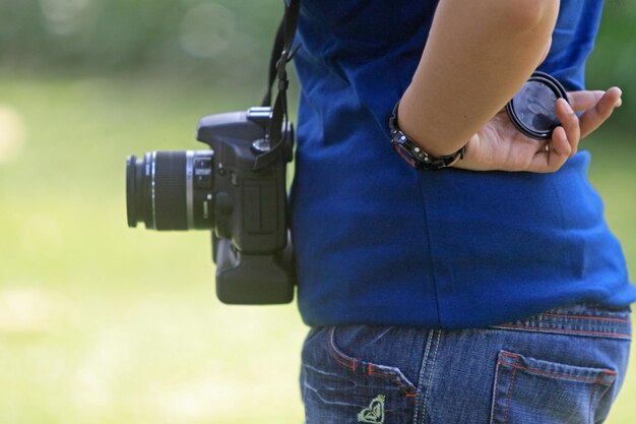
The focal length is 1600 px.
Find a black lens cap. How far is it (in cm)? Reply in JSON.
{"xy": [536, 106], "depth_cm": 127.4}
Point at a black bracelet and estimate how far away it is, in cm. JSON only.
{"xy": [416, 150], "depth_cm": 123.8}
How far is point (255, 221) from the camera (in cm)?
138.1
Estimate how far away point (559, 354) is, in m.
1.26
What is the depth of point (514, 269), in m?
1.26
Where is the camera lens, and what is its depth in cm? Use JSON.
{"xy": [171, 190], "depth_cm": 142.3}
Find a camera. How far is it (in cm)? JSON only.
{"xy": [226, 202], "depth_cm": 139.7}
